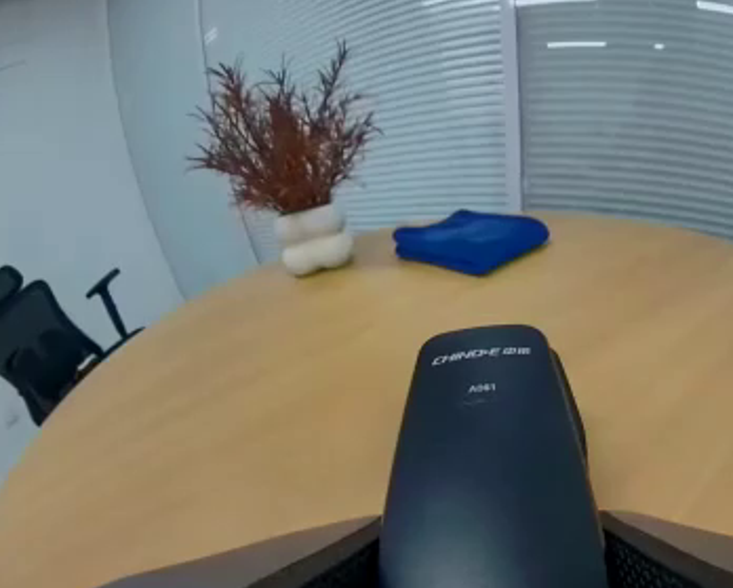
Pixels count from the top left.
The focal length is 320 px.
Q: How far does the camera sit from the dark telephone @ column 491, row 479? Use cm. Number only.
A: 6.8
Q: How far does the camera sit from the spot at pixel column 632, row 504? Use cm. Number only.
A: 7.3
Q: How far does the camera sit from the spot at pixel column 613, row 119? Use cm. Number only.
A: 46.6
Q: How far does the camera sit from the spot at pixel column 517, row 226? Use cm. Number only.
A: 34.8
